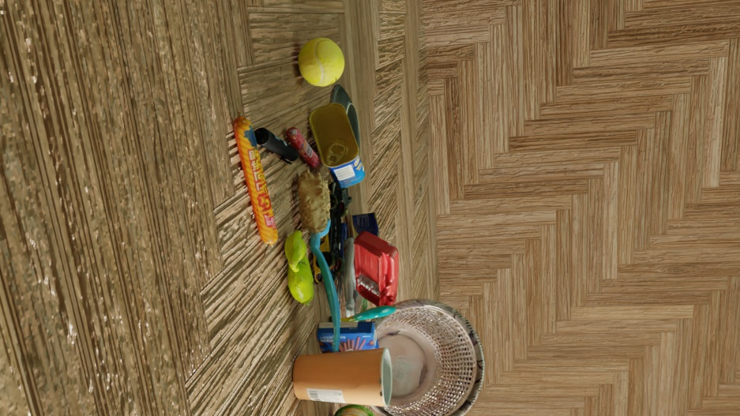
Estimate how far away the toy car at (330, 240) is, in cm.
107.5
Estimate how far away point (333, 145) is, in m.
1.058
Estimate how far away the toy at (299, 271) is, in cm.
93.4
